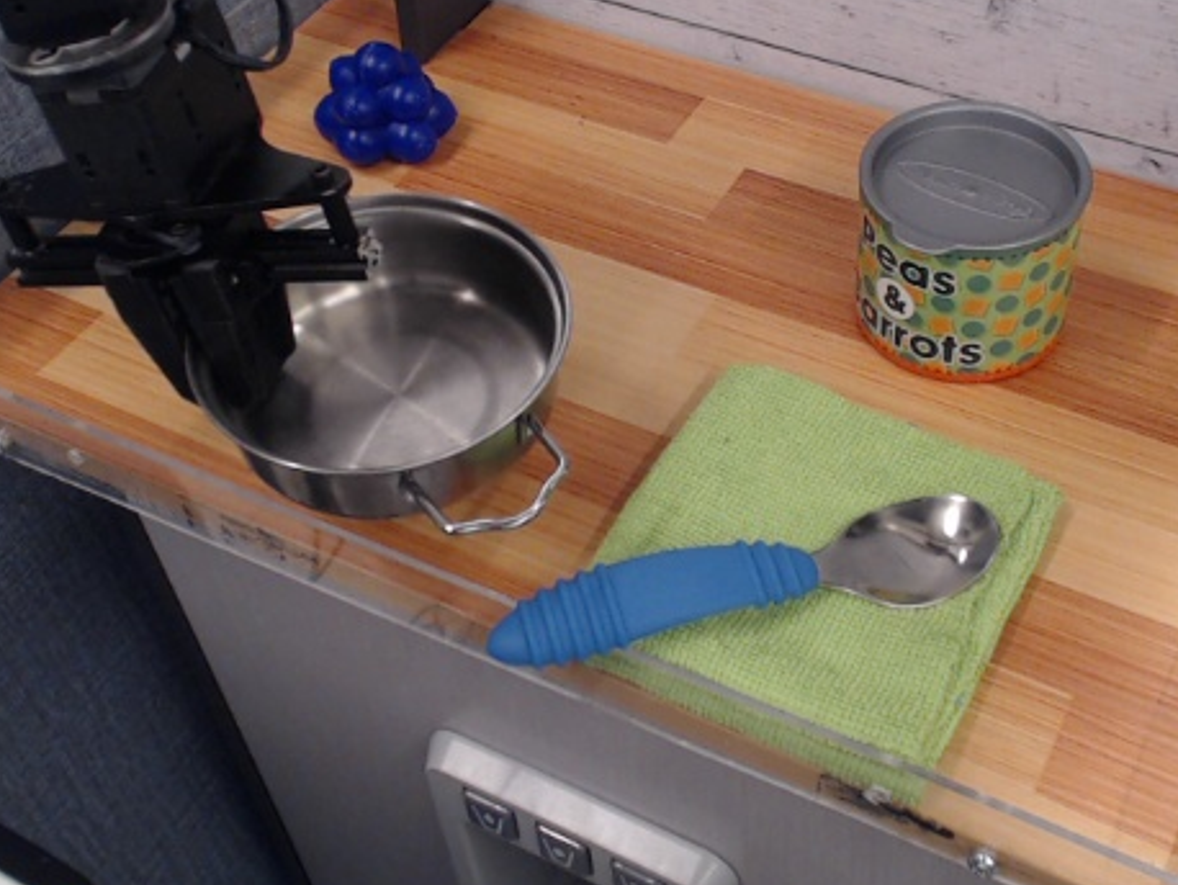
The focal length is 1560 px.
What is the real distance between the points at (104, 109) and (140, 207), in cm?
2.8
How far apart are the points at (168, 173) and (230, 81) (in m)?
0.036
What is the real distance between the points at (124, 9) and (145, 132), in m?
0.030
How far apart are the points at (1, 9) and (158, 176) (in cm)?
5.1
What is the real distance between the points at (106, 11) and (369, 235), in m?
0.081
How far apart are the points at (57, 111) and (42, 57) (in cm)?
1.7
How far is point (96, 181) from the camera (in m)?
0.384
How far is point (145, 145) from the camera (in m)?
0.373
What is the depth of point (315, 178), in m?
0.384
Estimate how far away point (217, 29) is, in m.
0.396
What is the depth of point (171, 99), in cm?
37.6
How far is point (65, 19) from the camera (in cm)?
35.5
